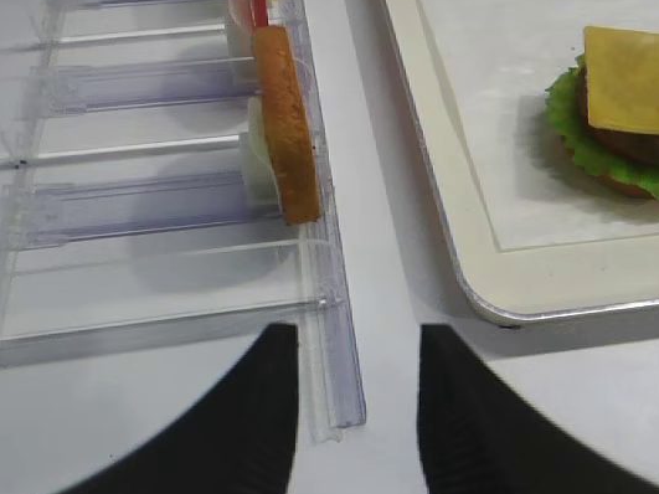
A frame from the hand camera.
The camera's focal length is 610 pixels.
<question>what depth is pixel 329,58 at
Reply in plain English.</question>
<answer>Estimated at 41.9 cm.</answer>
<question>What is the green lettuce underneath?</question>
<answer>The lettuce is under the brown patty and the yellow cheese slice.</answer>
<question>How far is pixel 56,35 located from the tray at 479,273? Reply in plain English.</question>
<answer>Close to 34.1 cm.</answer>
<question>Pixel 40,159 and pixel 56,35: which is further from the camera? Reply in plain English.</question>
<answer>It would be pixel 56,35.</answer>
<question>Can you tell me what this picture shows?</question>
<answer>Two dark gripper fingers reach over a white surface holding a clear plastic rack with an orange-brown item standing in it, beside a cream tray with a partly built burger.</answer>
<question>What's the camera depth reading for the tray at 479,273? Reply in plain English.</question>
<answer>About 32.1 cm.</answer>
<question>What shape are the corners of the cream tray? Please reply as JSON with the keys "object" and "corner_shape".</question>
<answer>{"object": "cream tray", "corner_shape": "rounded"}</answer>
